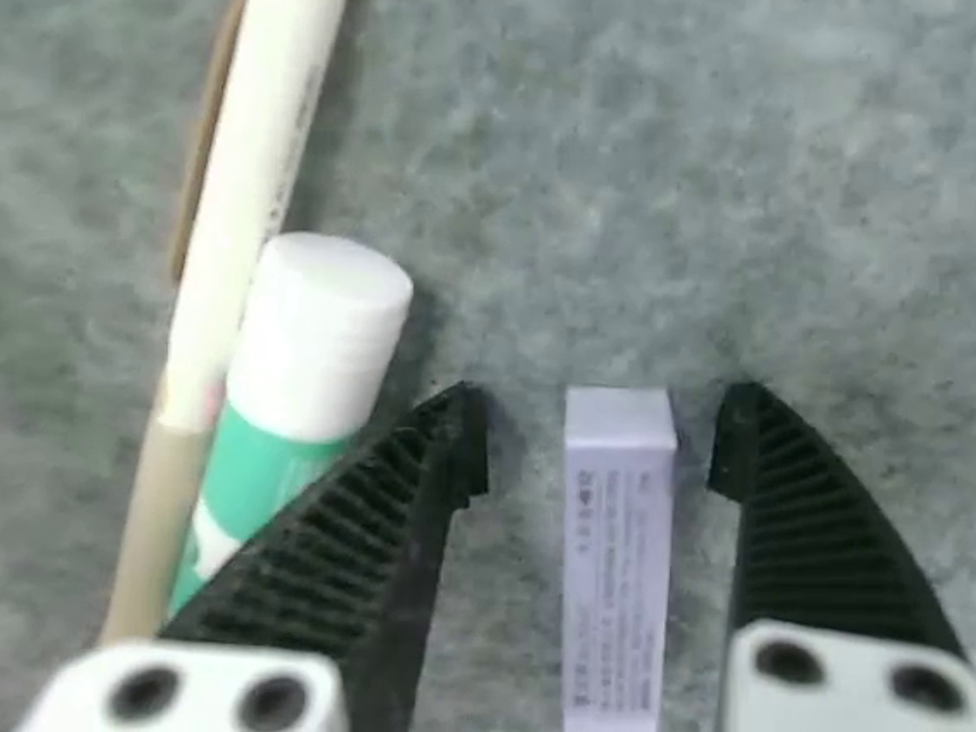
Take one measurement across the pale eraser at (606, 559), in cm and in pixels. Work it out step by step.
True size ~ 1.5 cm
Endpoints: (564, 559), (668, 560)
Size in pixels = sqrt((668 - 564)**2 + (560 - 559)**2) = 104 px
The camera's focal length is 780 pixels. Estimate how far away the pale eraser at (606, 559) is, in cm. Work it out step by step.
Distance = focal length * true size / size in pixels = 780 * 1.5 / 104 = 11.2 cm
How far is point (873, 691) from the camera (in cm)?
7.1
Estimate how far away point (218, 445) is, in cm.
10.9
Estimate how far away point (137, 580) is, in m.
0.122
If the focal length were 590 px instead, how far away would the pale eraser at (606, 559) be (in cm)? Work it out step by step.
Distance = focal length * true size / size in pixels = 590 * 1.5 / 104 = 8.5 cm
